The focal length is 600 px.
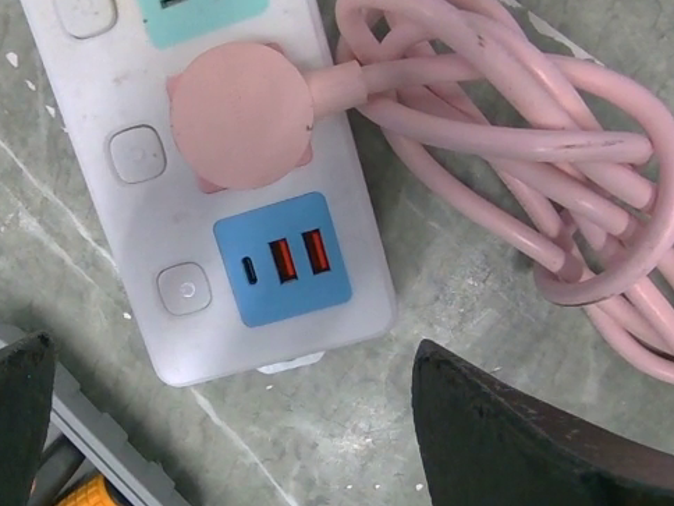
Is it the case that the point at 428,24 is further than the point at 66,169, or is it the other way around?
the point at 66,169

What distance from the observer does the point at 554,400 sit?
0.728ft

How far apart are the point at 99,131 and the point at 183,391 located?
0.101m

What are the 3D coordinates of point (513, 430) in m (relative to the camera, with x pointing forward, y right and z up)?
(0.093, 0.026, -0.027)

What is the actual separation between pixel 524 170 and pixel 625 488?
0.366ft

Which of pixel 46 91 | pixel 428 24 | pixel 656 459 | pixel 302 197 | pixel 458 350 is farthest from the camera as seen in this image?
pixel 458 350

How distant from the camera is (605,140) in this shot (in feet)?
0.488

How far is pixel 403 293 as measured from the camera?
0.212 m

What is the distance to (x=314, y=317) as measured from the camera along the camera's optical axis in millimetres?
179

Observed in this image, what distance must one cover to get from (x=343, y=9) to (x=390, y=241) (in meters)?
0.079

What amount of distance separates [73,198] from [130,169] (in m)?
0.046

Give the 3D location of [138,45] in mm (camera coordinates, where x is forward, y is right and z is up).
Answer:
(161, -55, 57)

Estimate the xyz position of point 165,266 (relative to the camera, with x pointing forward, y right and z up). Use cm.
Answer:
(17.5, -5.1, -0.4)

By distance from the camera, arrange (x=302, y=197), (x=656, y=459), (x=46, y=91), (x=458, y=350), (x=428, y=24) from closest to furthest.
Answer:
(x=656, y=459) < (x=428, y=24) < (x=302, y=197) < (x=46, y=91) < (x=458, y=350)

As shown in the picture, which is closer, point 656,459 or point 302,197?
point 656,459

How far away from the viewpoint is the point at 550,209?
0.634ft

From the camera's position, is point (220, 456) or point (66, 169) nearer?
point (66, 169)

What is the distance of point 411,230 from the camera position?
0.207m

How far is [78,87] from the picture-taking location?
0.163 m

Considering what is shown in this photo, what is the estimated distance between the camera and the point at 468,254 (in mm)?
209

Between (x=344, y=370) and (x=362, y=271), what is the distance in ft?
0.179

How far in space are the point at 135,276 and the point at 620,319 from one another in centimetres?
15.4

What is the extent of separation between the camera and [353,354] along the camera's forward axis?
0.216m
